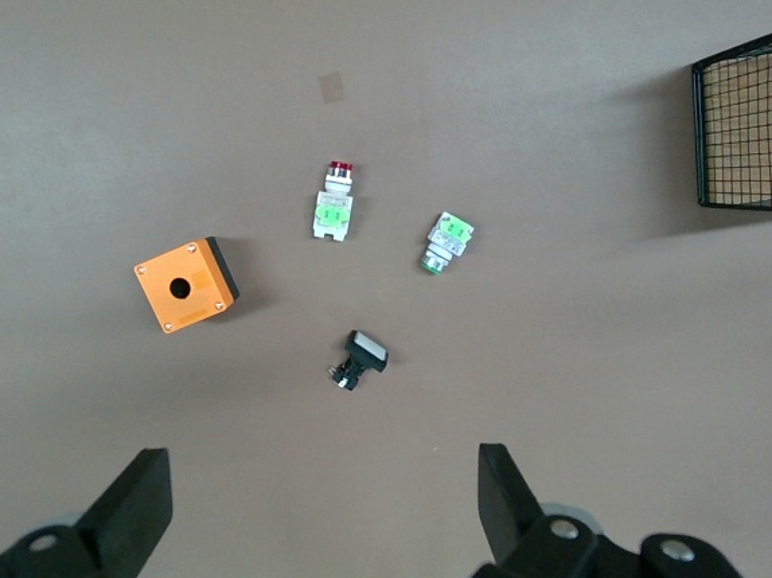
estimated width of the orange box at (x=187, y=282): 9 cm
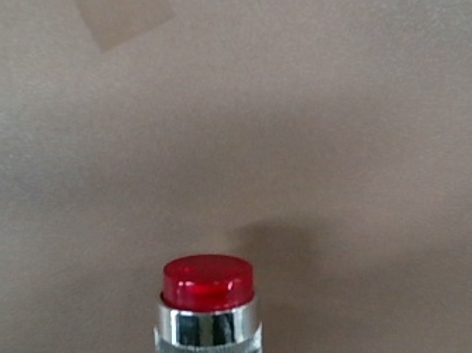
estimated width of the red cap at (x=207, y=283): 2 cm
